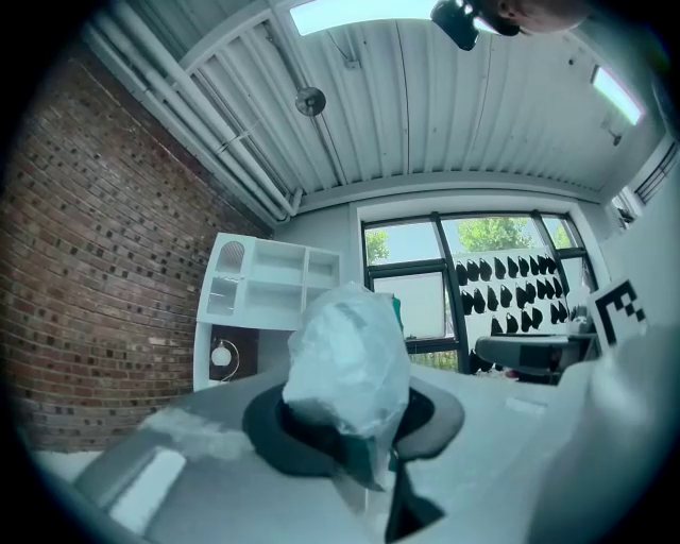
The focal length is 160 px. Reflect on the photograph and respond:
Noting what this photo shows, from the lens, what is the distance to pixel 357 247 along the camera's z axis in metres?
1.563

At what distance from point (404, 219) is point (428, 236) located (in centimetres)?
36.4

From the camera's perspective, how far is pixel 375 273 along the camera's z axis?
1690 mm

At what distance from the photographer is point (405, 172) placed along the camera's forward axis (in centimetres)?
155.0

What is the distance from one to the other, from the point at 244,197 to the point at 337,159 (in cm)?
103.7

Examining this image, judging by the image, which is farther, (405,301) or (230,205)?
(405,301)

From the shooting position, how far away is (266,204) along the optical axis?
1513 mm

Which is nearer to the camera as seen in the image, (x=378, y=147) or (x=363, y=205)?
(x=378, y=147)

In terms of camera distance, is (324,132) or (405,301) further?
(405,301)

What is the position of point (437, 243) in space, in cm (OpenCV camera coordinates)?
(109.8, -36.0, 170.8)

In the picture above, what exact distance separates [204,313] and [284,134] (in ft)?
5.312

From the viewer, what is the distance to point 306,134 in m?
1.179

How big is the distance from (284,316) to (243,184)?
1296mm

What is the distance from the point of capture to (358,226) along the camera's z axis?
1640 mm

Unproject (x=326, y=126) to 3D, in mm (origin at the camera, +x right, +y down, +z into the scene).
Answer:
(-151, -1316, 1121)

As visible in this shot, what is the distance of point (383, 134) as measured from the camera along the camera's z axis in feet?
3.840

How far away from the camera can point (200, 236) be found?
3.348 ft
